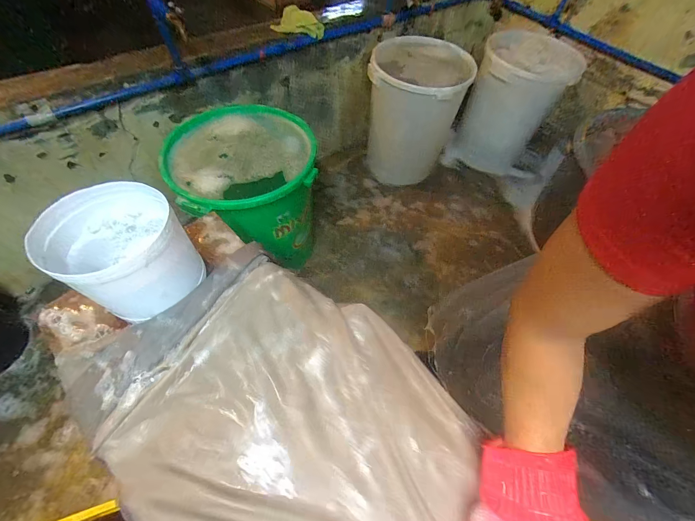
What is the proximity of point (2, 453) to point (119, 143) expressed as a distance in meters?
1.013

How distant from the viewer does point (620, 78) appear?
1363mm

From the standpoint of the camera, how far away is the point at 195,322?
0.451 meters

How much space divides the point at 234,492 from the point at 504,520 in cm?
32.2

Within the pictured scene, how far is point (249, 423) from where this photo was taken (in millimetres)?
409

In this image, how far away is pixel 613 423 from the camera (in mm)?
444

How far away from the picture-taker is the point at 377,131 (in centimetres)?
145.6

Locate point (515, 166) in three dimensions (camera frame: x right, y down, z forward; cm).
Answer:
(96.3, -53.8, 167.0)

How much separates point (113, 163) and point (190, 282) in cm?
90.6

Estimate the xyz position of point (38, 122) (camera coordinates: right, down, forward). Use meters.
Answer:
(-0.863, -0.387, 0.815)

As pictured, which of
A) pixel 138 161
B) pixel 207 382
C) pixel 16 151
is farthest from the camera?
pixel 138 161

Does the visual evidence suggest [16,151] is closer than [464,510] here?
No

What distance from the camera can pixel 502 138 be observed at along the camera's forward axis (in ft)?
5.041

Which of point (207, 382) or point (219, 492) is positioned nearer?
point (219, 492)

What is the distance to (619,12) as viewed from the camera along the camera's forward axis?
1212 millimetres

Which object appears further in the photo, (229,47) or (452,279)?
(452,279)

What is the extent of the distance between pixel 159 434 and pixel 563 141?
2.047 metres

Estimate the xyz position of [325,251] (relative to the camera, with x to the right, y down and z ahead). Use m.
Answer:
(-0.099, -0.038, 1.284)

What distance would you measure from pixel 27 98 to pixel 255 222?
0.689 m

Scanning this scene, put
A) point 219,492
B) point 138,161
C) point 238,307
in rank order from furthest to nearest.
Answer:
point 138,161 → point 238,307 → point 219,492

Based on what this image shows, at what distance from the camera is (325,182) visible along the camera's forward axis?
155.4 centimetres

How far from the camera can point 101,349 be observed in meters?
0.424

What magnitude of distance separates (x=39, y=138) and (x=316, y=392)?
1.089 metres
